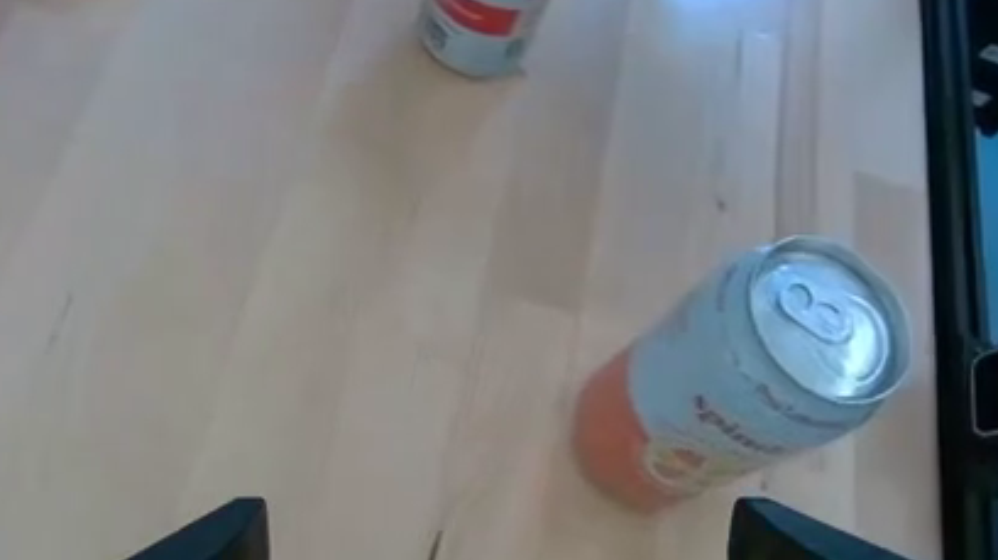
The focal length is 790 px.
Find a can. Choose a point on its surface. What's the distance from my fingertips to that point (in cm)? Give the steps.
Where the fingertips would meet: at (494, 531), depth ≈ 11.0 cm
Can: at (769, 363), depth ≈ 22.5 cm
Forward = object depth - fingertip depth = 22.5 - 11.0 = 11.5 cm
Right of the fingertips ≈ 8.9 cm
Down from the fingertips ≈ -2.8 cm
Total distance = √(forward² + right² + down²) = √(11.5² + 8.9² + (-2.8)²) = 14.8 cm
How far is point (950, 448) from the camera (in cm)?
37.7
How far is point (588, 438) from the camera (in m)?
0.323
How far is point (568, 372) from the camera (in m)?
0.347
